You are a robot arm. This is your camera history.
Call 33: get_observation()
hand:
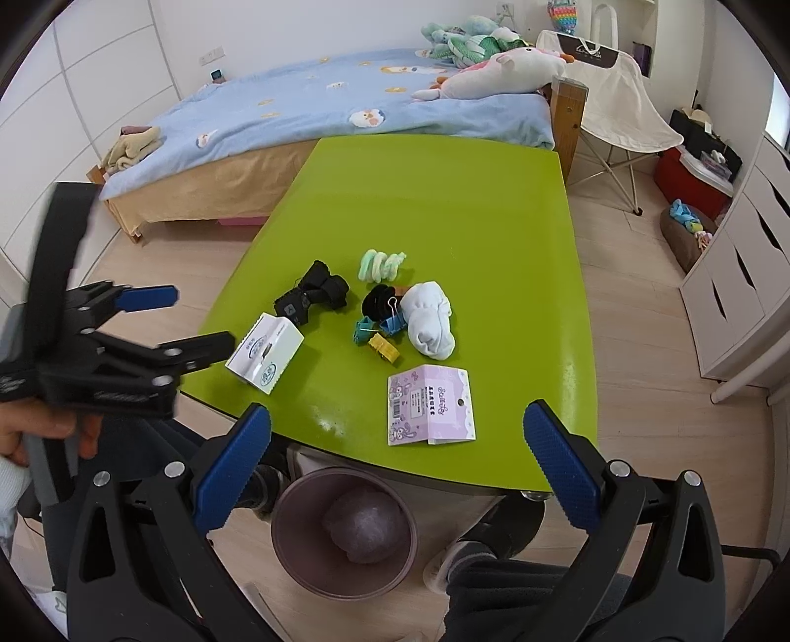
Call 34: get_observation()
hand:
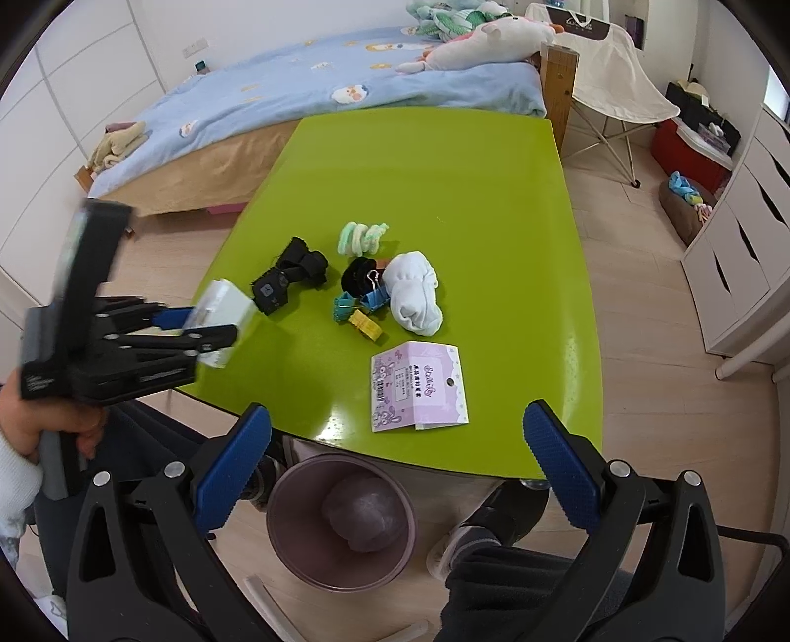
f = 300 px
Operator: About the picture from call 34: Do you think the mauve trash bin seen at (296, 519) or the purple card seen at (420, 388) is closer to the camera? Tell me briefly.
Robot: Closer: the purple card
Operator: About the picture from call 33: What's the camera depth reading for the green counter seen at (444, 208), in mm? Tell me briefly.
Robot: Maybe 396 mm.
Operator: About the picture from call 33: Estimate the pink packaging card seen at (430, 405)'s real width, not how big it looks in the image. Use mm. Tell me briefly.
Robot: 72 mm, roughly.
